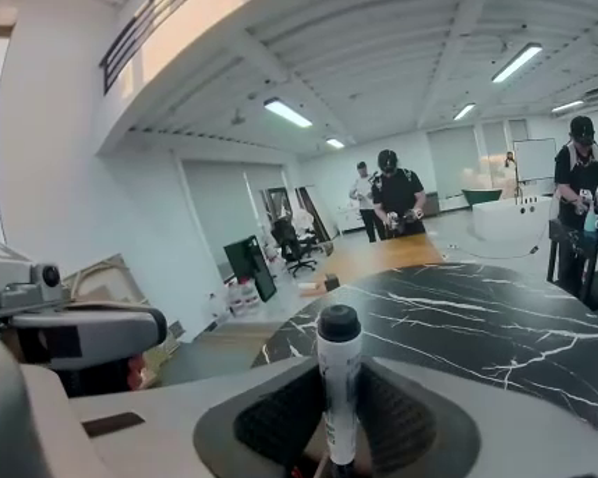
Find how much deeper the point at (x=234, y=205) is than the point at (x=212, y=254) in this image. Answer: 2.1 ft.
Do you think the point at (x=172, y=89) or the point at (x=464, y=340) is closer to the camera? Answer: The point at (x=464, y=340).
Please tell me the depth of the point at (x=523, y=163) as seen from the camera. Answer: 9.1 ft.
